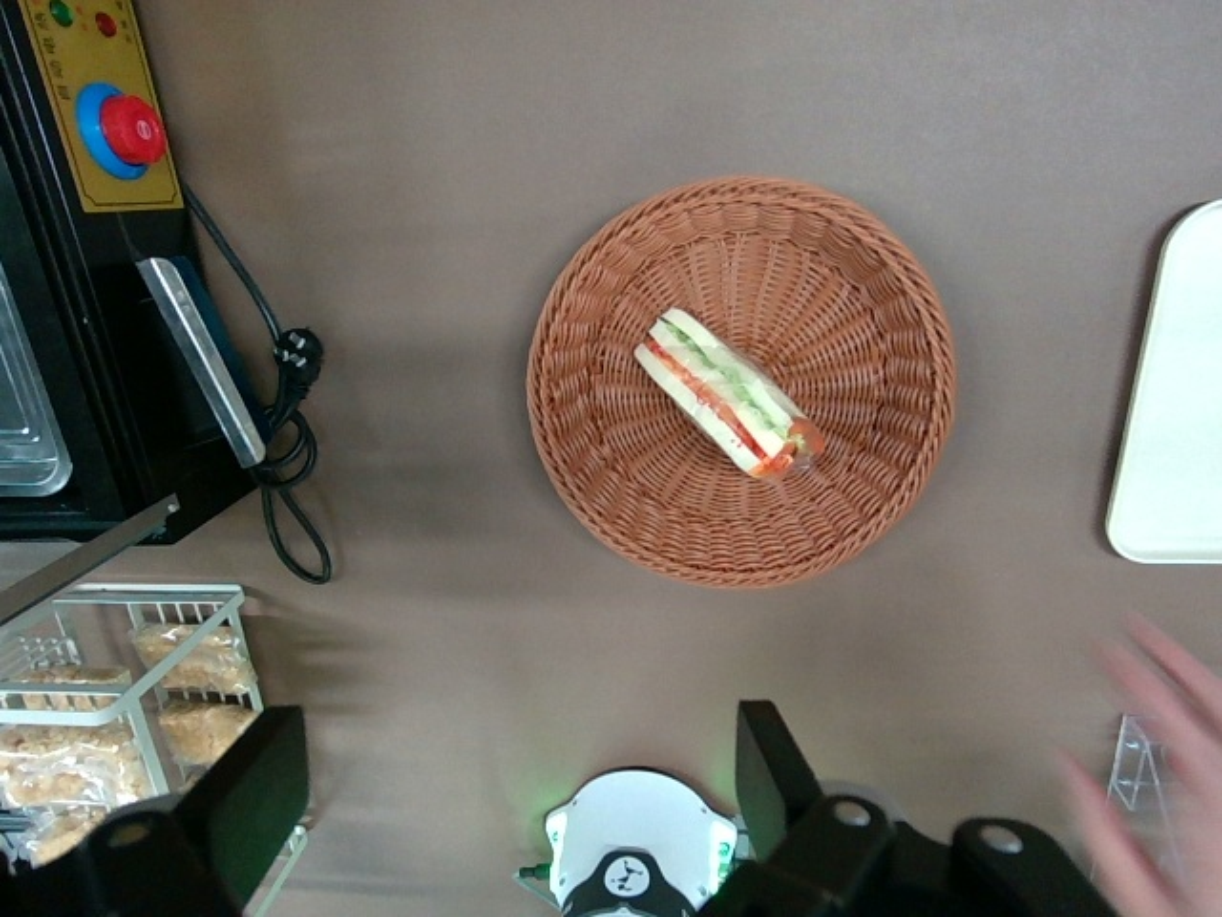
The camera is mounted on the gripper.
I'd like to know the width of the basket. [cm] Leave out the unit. 29.2
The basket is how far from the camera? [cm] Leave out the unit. 52.3
